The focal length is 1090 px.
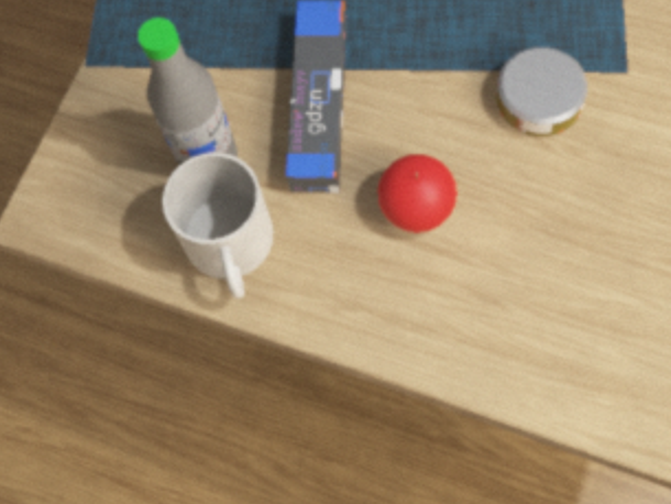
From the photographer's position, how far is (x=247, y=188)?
3.358 ft

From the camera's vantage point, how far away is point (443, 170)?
0.991 meters

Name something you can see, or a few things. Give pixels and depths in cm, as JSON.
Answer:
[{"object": "box", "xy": [317, 97], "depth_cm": 104.6}]

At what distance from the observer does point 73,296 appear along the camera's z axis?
1701 millimetres

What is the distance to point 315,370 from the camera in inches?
64.28

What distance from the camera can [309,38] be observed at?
107.0 cm
